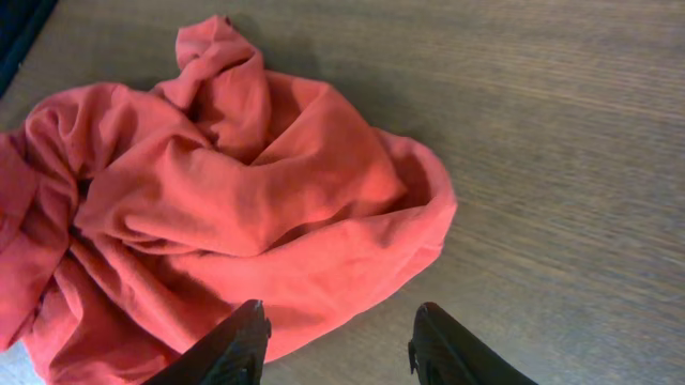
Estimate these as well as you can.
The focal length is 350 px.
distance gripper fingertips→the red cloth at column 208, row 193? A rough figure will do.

Approx. 14 cm.

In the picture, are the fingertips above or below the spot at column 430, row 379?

Above.

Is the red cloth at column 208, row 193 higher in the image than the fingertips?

Yes.

